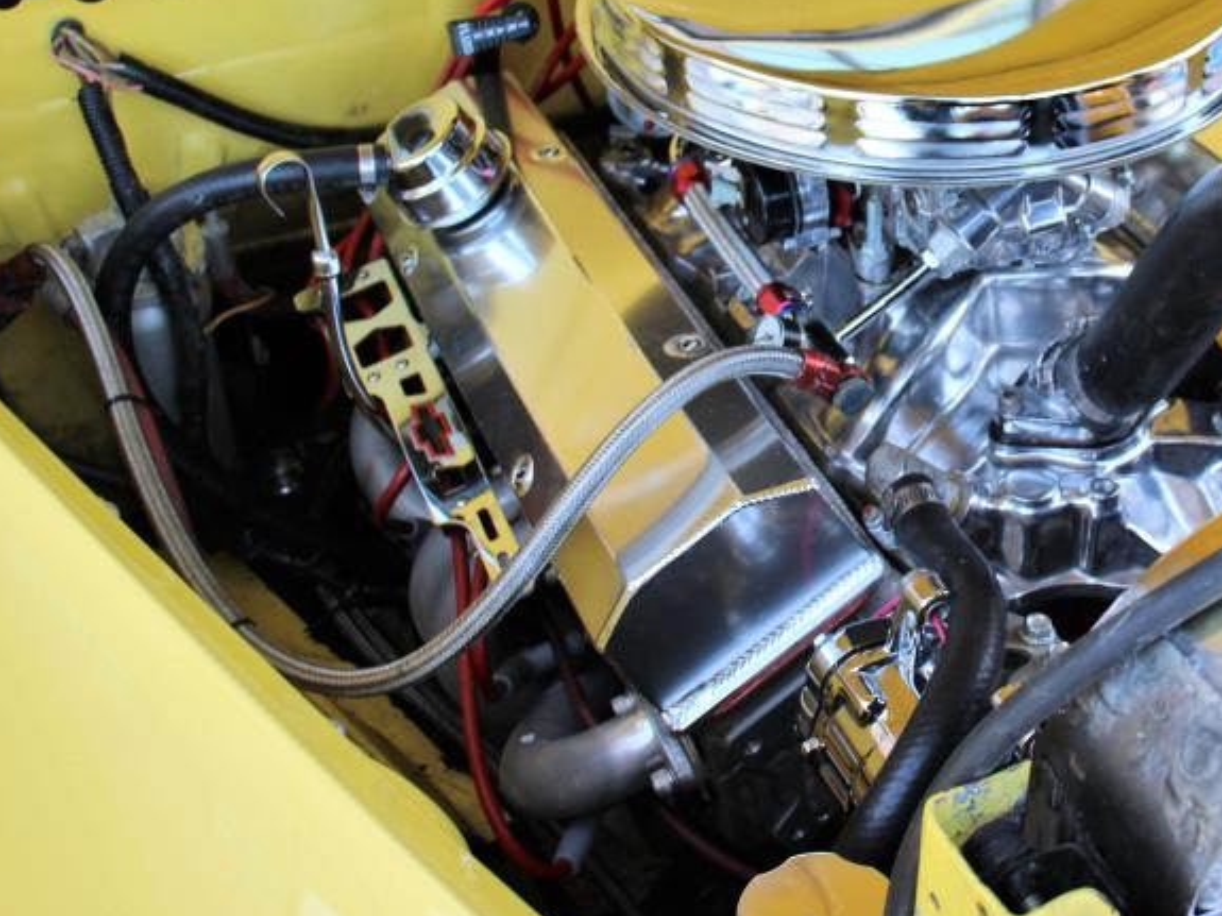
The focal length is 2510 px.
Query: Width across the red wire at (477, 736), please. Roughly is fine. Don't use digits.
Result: one centimetre
